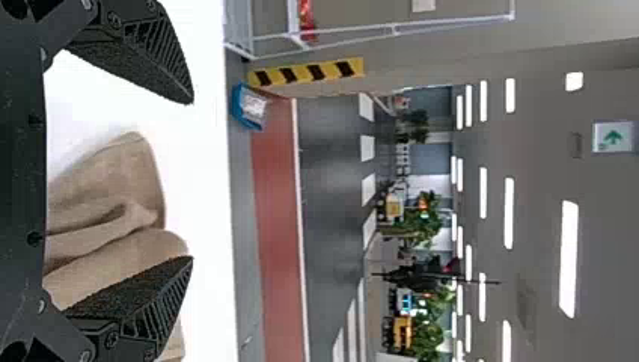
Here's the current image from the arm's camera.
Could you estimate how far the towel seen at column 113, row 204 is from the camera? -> The towel seen at column 113, row 204 sits about 31.8 cm away.
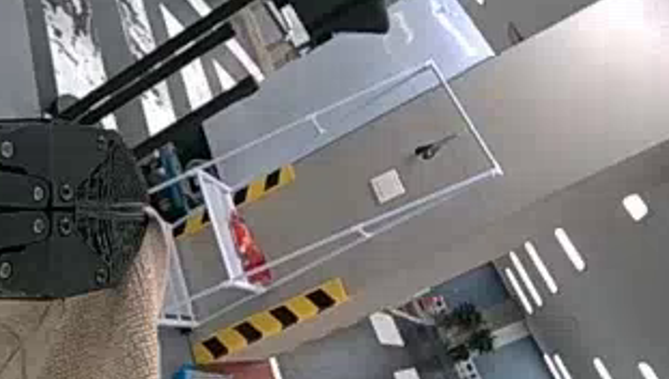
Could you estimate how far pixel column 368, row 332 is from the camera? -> Pixel column 368, row 332 sits about 600.8 cm away.
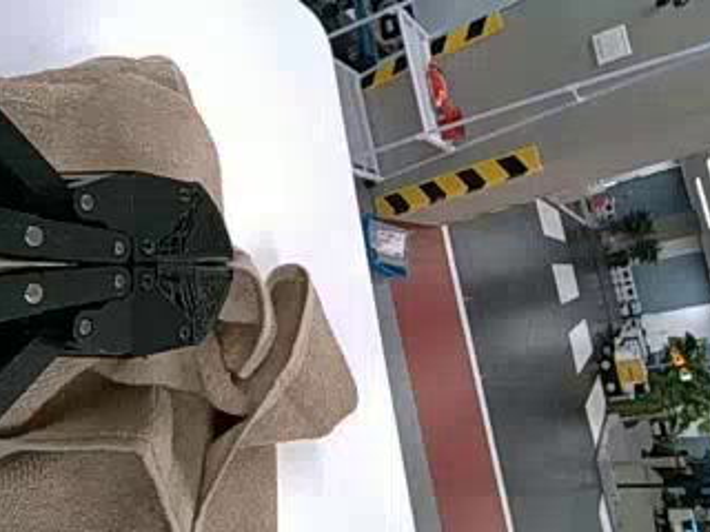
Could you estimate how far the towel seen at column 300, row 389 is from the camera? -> The towel seen at column 300, row 389 sits about 29.2 cm away.
